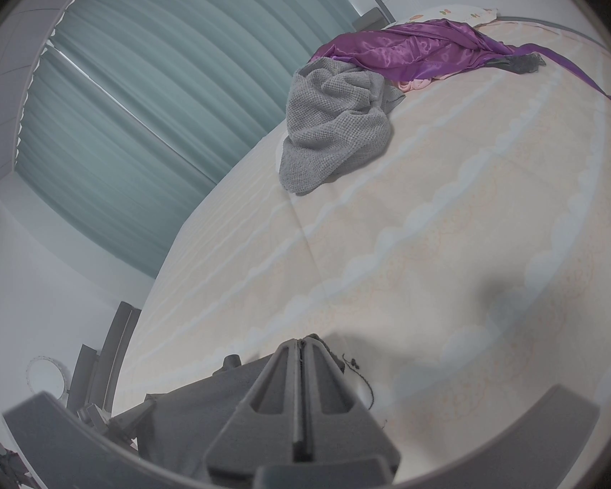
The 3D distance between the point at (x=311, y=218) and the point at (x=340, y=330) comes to 11.9 cm.
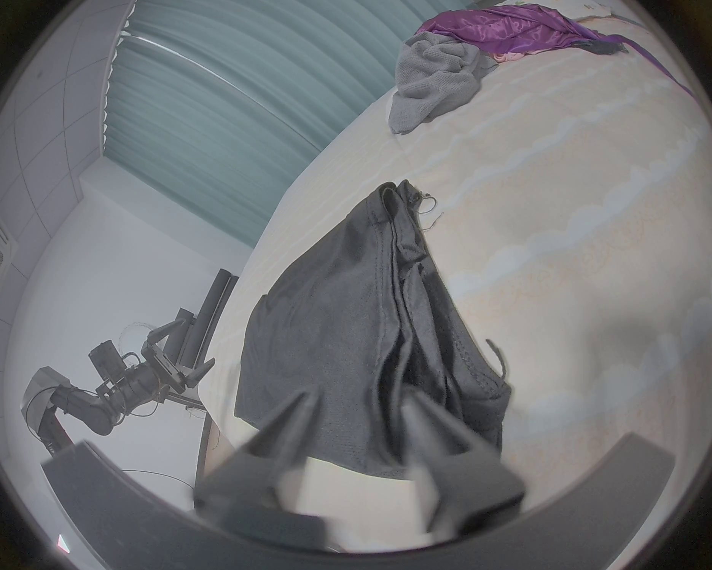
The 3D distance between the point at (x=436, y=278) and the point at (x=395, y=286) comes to 2.7 cm.
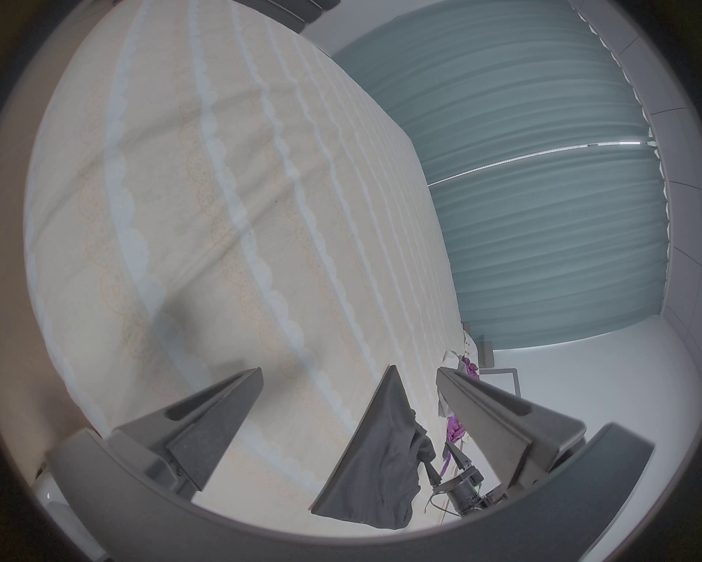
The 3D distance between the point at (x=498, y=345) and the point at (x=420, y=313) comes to 185.6 cm.
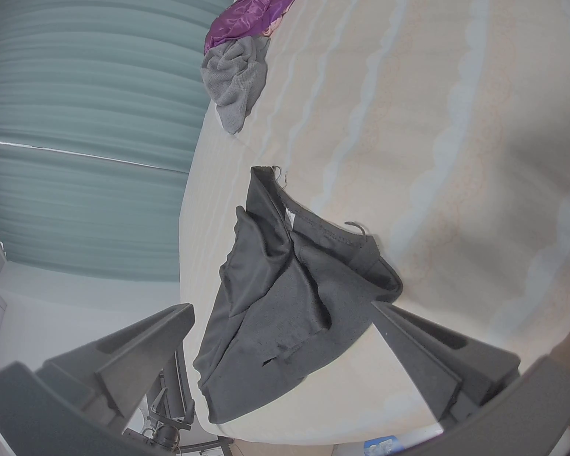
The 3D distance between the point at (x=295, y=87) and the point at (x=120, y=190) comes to 191.0 cm.
